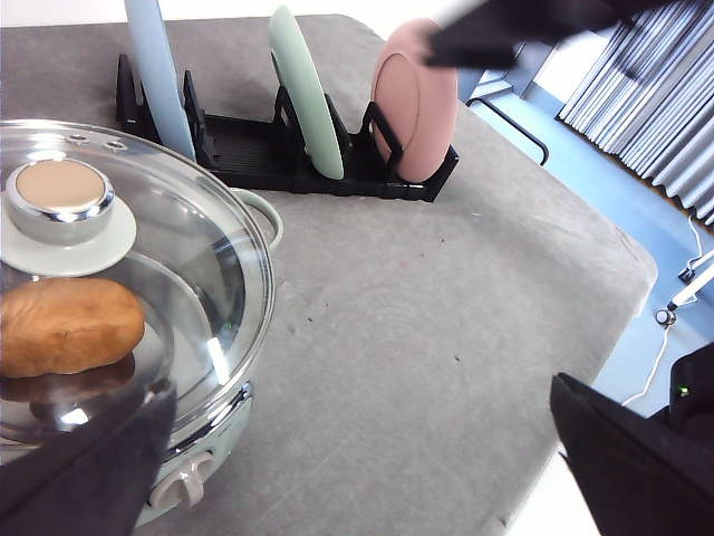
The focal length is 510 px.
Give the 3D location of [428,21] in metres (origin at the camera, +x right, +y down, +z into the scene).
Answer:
(0.066, -0.283, 0.588)

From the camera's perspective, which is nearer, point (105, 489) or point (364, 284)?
point (105, 489)

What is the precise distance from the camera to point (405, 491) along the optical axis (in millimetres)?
426

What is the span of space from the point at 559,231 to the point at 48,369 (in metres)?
0.725

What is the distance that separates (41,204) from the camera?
0.243m

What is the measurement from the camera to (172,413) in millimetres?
115

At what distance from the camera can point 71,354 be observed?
0.316m

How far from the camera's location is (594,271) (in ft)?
2.556

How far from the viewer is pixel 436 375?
52.3 centimetres

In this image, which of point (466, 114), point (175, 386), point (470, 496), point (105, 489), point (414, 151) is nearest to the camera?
point (105, 489)

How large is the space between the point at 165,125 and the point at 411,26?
32.0 centimetres

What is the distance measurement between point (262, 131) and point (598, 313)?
20.62 inches

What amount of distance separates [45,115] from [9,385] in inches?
14.07

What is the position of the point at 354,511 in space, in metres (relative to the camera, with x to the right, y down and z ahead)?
(-0.013, 0.192, 0.399)

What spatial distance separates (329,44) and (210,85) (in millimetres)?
338

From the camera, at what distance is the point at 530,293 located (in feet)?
2.237

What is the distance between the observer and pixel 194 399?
27.2 cm

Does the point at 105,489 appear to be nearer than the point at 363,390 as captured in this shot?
Yes

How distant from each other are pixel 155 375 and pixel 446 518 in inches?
10.32

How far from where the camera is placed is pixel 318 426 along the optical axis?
436mm

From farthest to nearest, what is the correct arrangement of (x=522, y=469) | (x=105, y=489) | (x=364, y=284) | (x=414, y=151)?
1. (x=414, y=151)
2. (x=364, y=284)
3. (x=522, y=469)
4. (x=105, y=489)

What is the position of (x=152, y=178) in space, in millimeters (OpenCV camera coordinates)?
(-159, -65, 370)

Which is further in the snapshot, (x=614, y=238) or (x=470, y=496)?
(x=614, y=238)
